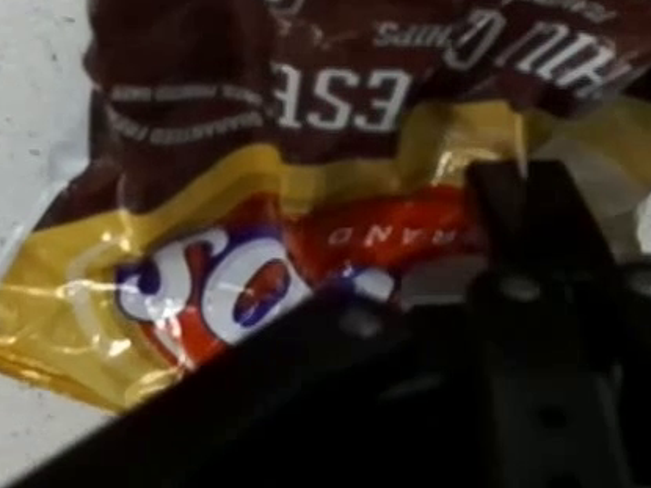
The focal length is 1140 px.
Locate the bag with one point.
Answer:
[254, 65]

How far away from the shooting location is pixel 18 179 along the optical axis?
32.9 centimetres

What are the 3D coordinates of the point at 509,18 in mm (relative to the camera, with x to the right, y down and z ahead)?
(25, -31, 157)

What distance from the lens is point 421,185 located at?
0.166 m

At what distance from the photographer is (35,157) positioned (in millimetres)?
325

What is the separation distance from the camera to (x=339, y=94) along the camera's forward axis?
0.157 metres

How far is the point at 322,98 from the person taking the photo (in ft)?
0.515

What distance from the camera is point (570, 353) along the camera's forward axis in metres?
0.108

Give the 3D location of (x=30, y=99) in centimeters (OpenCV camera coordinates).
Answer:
(-8.2, -4.0, 31.4)

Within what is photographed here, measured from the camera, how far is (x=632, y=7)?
155 mm

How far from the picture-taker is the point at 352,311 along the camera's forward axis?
123mm
